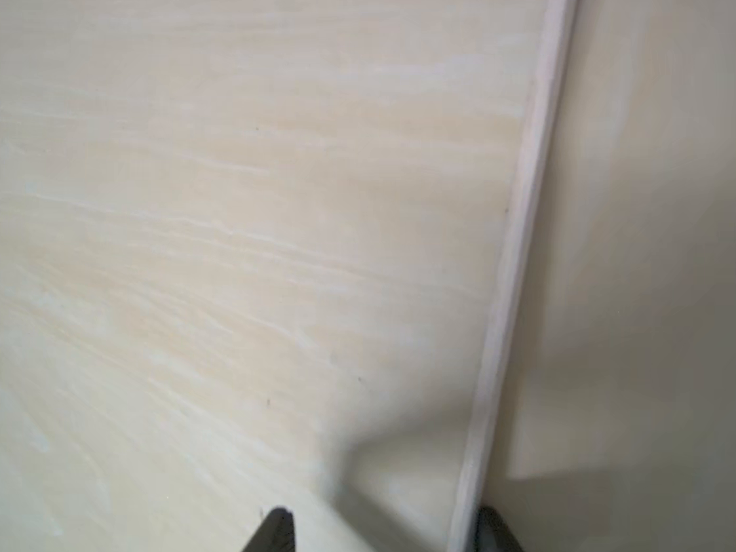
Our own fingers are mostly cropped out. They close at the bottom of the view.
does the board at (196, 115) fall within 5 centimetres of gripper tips Nope.
